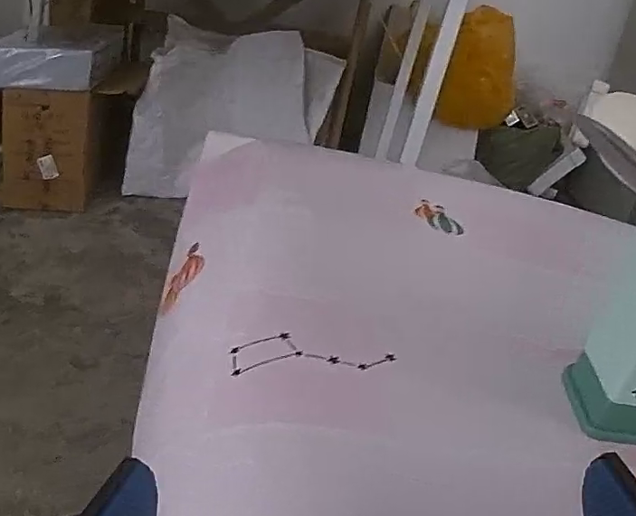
| proximity winner pixel [245, 43] vs pixel [432, 301] | pixel [432, 301] |
| nearer the camera, pixel [500, 136] or pixel [217, 127] | pixel [217, 127] |
| distance pixel [33, 317] to pixel [399, 191] (millimeters) | 768 |
| estimated depth of pixel [399, 191] (millimeters) | 472 |
| depth reading for pixel [33, 317] (millimeters) | 930 |
| pixel [591, 414] depth estimate (millimeters) | 250 |
